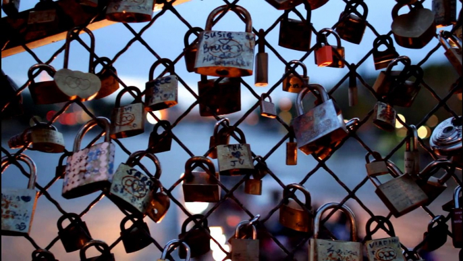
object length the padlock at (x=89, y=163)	2.7 inches
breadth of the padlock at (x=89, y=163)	1.5 inches
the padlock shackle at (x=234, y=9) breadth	1.5 inches
